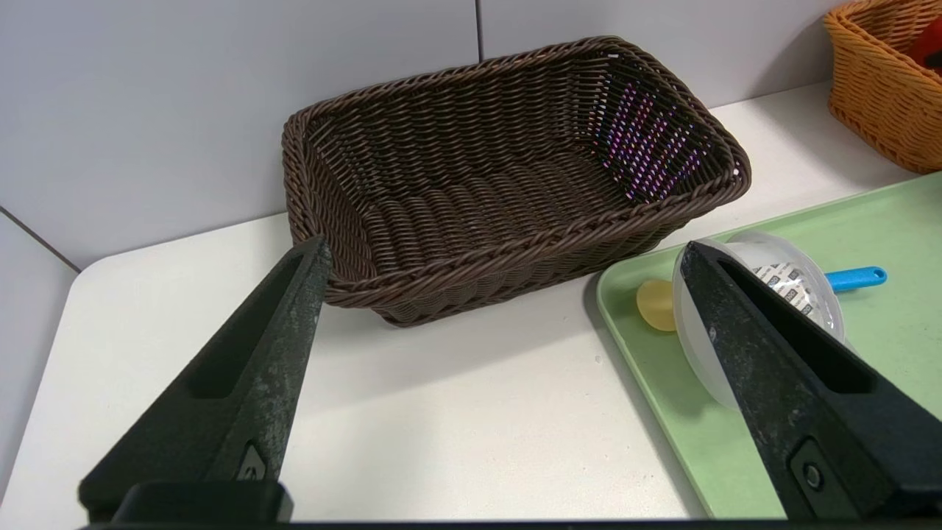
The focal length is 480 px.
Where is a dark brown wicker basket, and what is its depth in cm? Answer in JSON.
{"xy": [507, 183], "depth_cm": 44.0}
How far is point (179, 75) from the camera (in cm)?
34.0
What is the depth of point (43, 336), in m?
0.39
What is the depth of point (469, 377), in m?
0.34
